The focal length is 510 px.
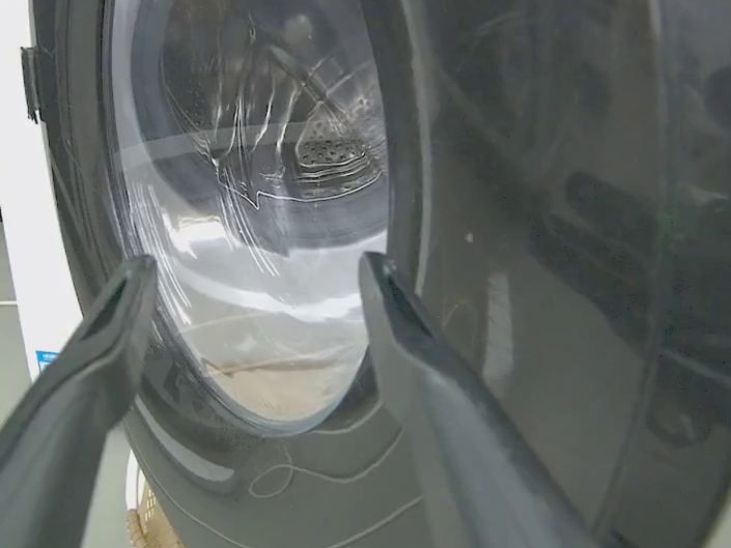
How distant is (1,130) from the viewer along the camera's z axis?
41.0 cm

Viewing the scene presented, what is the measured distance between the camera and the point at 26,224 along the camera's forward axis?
0.47 metres

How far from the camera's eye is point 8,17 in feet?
1.19

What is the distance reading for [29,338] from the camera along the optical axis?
547mm

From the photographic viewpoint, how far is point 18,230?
469mm

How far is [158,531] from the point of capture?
18.28 inches
